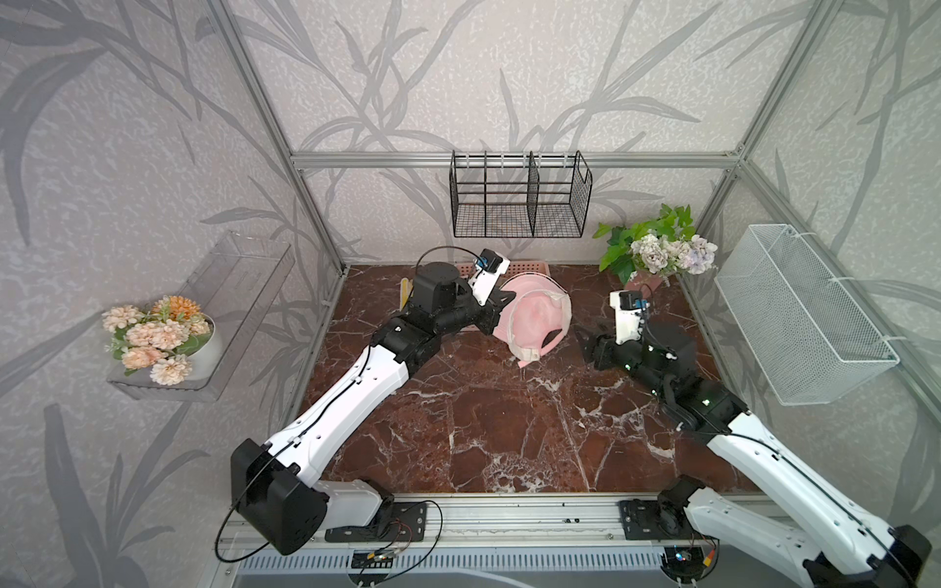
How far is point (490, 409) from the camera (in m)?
0.91
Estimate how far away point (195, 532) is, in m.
0.69
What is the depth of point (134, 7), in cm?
57.0
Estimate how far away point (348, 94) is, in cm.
85.2
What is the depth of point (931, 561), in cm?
56.7
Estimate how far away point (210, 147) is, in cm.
72.6
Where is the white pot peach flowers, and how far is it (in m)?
(170, 341), 0.515 m
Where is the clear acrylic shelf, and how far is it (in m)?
(237, 283), 0.753 m
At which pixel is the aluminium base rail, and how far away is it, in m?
(495, 519), 0.766 m
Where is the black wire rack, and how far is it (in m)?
(494, 195), 1.075 m
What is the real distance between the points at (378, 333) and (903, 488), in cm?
90.0
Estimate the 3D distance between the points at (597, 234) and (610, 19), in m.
0.47
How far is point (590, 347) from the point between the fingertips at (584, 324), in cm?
8.9
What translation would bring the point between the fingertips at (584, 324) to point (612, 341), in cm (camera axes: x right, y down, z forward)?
2.3, 2.2, -10.1
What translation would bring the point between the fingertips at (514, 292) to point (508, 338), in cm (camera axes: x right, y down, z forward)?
-1.0, 9.9, 7.4
